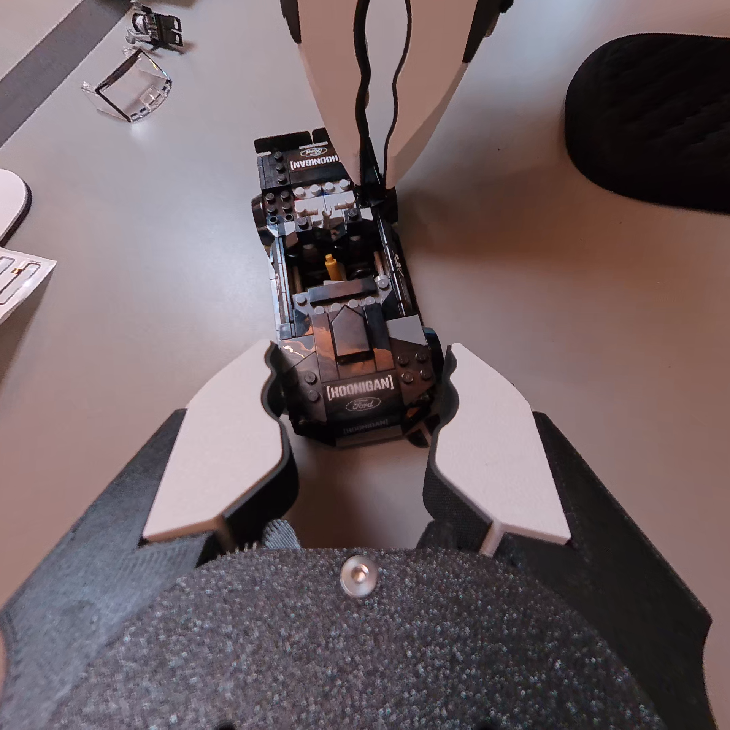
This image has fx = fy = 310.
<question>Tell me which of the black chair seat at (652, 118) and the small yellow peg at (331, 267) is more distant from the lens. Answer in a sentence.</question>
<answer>Between the black chair seat at (652, 118) and the small yellow peg at (331, 267), the greater distance from the camera belongs to the black chair seat.</answer>
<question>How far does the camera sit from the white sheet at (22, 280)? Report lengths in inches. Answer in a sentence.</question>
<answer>The photo places the white sheet at (22, 280) at a depth of 6.9 inches.</answer>
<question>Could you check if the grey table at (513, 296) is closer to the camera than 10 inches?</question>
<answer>yes</answer>
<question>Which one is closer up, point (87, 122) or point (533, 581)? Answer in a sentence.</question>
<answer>From the camera's viewpoint, the closer of point (87, 122) and point (533, 581) is point (533, 581).</answer>
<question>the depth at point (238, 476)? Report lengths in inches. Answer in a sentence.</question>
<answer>Measured from the camera, point (238, 476) is 2.7 inches away.</answer>
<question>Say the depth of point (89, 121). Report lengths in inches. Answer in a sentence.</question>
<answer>The estimated depth of point (89, 121) from the camera is 8.7 inches.</answer>
